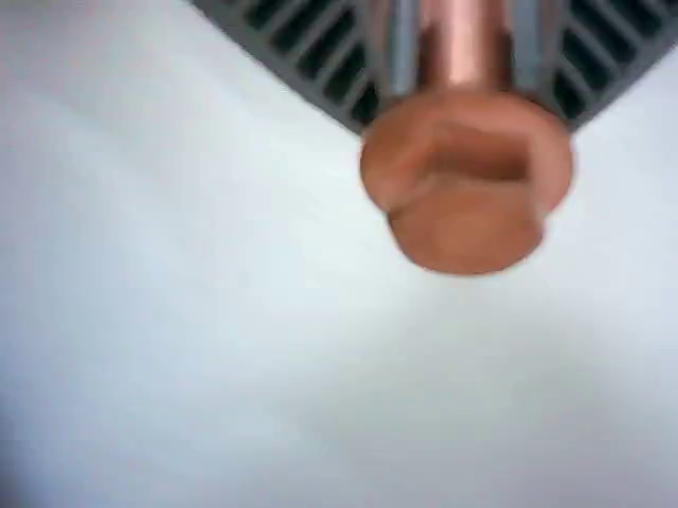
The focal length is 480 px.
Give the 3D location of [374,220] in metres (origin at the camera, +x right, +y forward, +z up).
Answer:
(0.012, 0.160, 0.011)

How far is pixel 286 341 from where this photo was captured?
177mm

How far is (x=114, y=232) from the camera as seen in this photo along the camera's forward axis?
0.158 meters

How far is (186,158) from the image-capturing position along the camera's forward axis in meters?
0.150

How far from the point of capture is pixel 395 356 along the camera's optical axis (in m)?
0.182

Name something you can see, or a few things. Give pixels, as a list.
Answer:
- bolt (465, 180)

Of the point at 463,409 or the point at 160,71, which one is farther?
the point at 463,409

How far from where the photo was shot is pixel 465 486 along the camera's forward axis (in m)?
0.209

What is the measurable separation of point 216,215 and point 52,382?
0.093 m

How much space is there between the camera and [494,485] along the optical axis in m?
0.210

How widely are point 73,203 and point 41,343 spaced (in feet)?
0.185

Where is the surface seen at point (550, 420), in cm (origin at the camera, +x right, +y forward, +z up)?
(8.7, 19.7, -6.8)

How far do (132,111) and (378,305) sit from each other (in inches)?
4.02

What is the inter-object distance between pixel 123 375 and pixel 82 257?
48mm

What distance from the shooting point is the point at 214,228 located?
0.159m

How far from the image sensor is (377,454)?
0.658 feet
